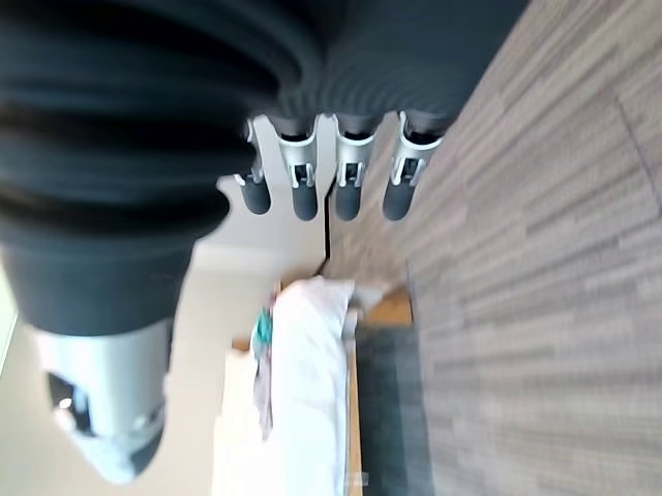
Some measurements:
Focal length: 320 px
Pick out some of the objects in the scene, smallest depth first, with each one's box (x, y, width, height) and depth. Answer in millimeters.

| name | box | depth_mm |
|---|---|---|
| white blanket | [213, 278, 141, 218] | 1056 |
| gray cloth | [253, 345, 20, 95] | 1227 |
| wooden bed | [232, 280, 181, 216] | 1329 |
| teal cloth | [252, 308, 21, 51] | 1354 |

